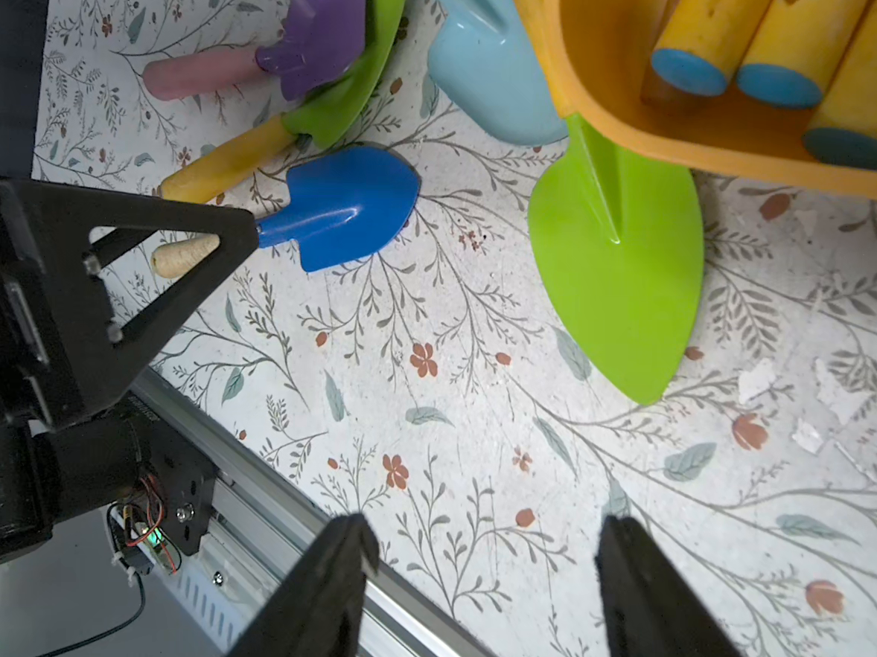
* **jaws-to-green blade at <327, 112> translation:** left 95 millimeters, up 27 millimeters, forward 235 millimeters
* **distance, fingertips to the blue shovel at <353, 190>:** 220 millimeters
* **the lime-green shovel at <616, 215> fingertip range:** 149 millimeters
